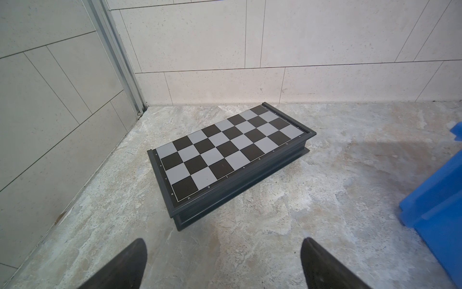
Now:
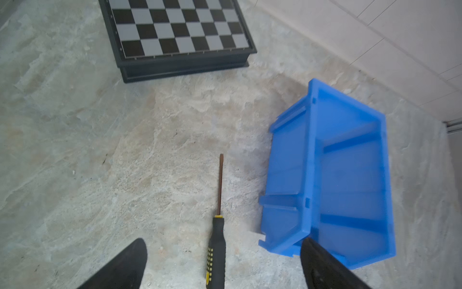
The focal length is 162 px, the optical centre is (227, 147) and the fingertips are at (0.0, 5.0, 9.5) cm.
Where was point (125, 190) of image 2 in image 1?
out of view
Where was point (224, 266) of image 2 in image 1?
out of view
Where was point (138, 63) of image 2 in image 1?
[193, 202]
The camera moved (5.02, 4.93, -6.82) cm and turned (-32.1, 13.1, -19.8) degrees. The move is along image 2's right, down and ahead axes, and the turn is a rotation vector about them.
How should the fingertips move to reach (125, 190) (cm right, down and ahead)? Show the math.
In image 1: out of view, so can't triangulate
Depth by eye ≈ 23.2 cm
Right of the camera ≈ -14.7 cm
Down from the camera ≈ 5.7 cm
From the fingertips = (right, down, depth) − fingertips = (-14.7, 5.7, 23.2) − (0.0, 5.0, 9.5) = (-14.7, 0.7, 13.7) cm
Between the fingers? no
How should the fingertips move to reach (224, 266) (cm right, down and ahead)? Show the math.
In image 1: out of view, so can't triangulate
Depth by eye ≈ 23.4 cm
Right of the camera ≈ -0.4 cm
Down from the camera ≈ 16.2 cm
From the fingertips = (right, down, depth) − fingertips = (-0.4, 16.2, 23.4) − (0.0, 5.0, 9.5) = (-0.4, 11.2, 13.9) cm
Between the fingers? no
